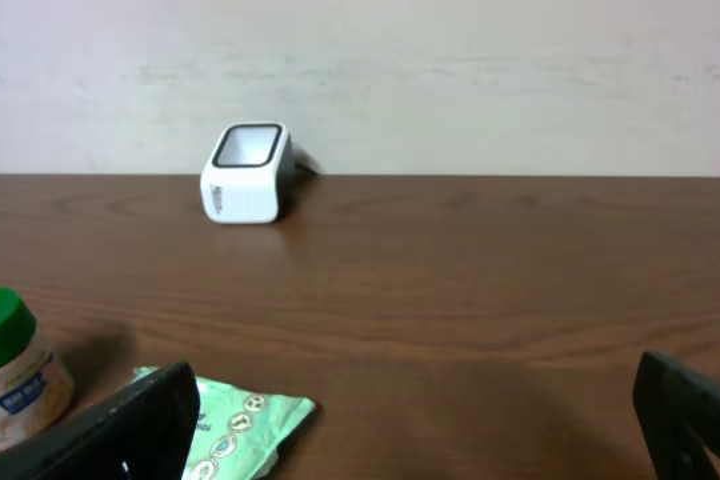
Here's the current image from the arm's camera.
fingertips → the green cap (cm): 28.0
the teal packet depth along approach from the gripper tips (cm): 11.2
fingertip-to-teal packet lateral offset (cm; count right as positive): -9.6
